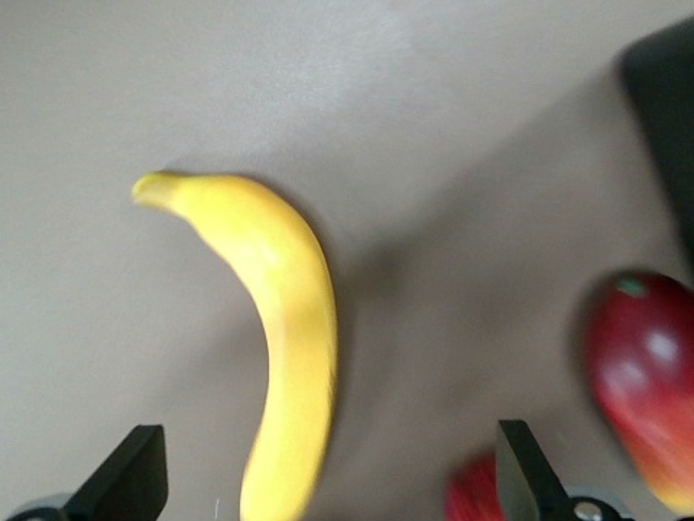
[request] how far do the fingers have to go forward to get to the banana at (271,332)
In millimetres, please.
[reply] about 96 millimetres
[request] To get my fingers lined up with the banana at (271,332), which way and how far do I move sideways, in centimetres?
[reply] left 3.6 centimetres
